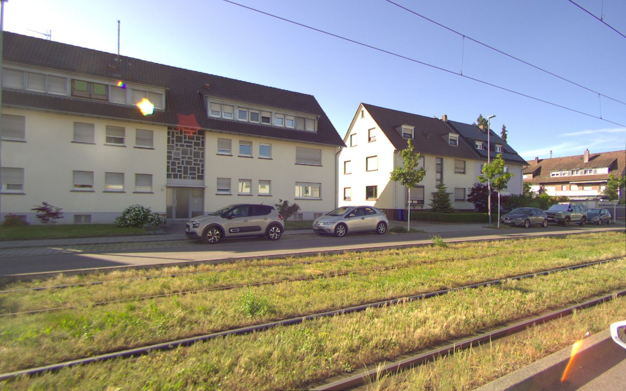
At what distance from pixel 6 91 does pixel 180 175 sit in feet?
30.1

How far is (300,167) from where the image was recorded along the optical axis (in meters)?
25.2

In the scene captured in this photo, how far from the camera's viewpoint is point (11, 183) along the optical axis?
54.9 ft

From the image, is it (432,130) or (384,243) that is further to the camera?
(432,130)

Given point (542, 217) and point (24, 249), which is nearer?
point (24, 249)

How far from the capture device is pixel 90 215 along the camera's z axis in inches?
720

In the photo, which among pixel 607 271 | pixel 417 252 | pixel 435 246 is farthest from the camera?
pixel 435 246

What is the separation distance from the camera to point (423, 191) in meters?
32.1

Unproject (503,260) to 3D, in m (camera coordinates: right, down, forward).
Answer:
(4.80, 1.53, 8.18)

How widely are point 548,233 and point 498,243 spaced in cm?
645

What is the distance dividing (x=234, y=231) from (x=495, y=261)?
896 cm

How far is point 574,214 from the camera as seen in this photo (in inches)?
1066

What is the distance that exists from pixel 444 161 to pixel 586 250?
2512 cm

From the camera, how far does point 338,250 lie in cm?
950

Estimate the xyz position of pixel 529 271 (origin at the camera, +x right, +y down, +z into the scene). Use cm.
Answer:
(451, 149, 676)

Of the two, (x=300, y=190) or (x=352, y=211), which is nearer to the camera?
(x=352, y=211)

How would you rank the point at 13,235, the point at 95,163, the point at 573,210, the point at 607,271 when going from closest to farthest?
the point at 607,271 < the point at 13,235 < the point at 95,163 < the point at 573,210

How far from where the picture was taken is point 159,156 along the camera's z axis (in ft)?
66.0

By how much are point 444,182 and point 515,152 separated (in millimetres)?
14769

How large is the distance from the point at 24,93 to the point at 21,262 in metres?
14.1

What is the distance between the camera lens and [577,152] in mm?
66940

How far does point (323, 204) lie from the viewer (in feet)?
86.3

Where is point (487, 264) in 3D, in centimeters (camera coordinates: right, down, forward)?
(408, 152, 761)
